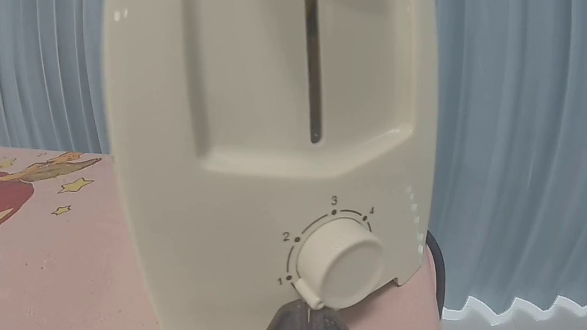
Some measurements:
Prompt: For my lab report, what is the width of the dial (centimeters)? Leave out the unit.
Response: 3.2

Prompt: What's the distance from my viewpoint to the dial (centimeters)? Leave out the unit.
Response: 8.4

